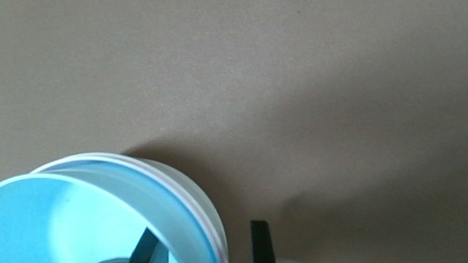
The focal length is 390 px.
Say whether the arm needs to shift left or right to align with the blue bowl at (51, 241). Reply in plain English. Answer: With the gripper as reference, the blue bowl at (51, 241) sits to the left.
Do you need to move left to be aligned with the white bowl at (175, 186)? Return a boolean. Answer: True
For this image, determine the depth of the blue bowl at (51, 241). In centimeters, please. Reply in plain English. Answer: Looking through the camera, the blue bowl at (51, 241) is about 20.0 cm away.
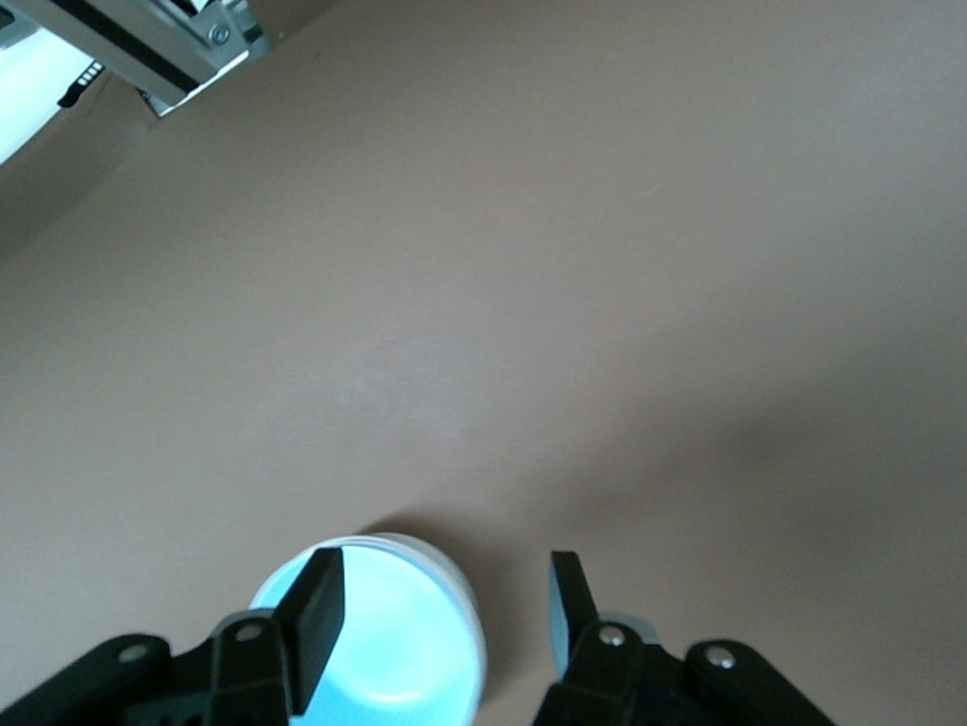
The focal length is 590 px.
Say whether the arm needs to shift left or right to align with the blue bowl at (386, 651). Reply in plain English. Answer: With the gripper as reference, the blue bowl at (386, 651) sits to the left.
For this image, determine the depth of the blue bowl at (386, 651). In centimeters, please. Reply in plain English. Answer: Looking through the camera, the blue bowl at (386, 651) is about 32.2 cm away.
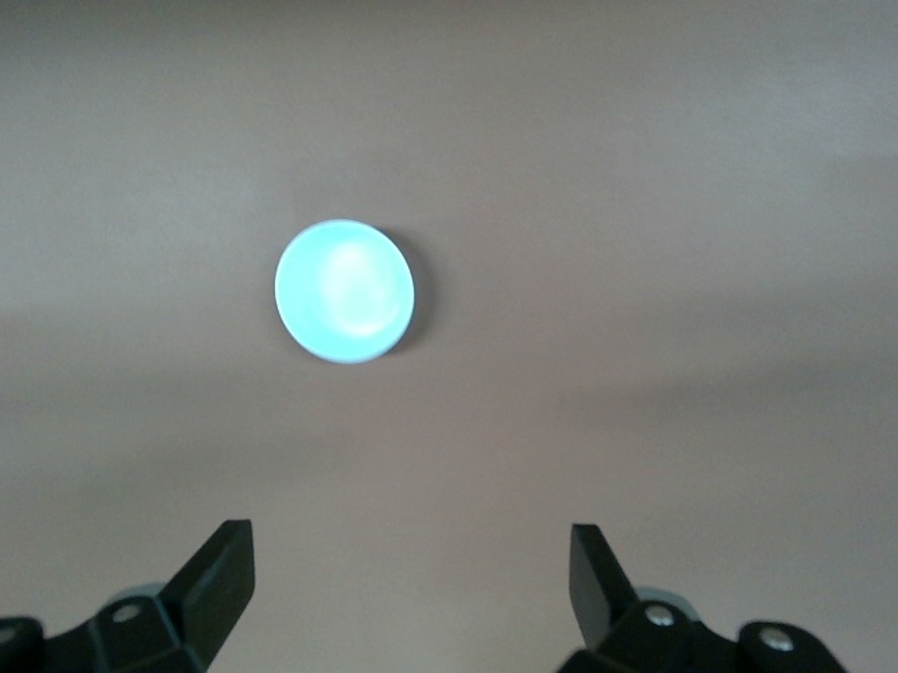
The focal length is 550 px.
Say whether the arm needs to shift left or right to align with the blue bowl at (344, 290). Reply in plain English. Answer: With the gripper as reference, the blue bowl at (344, 290) sits to the left.
For this image, determine the depth of the blue bowl at (344, 290). In centimeters, please. Reply in plain English. Answer: Looking through the camera, the blue bowl at (344, 290) is about 49.9 cm away.
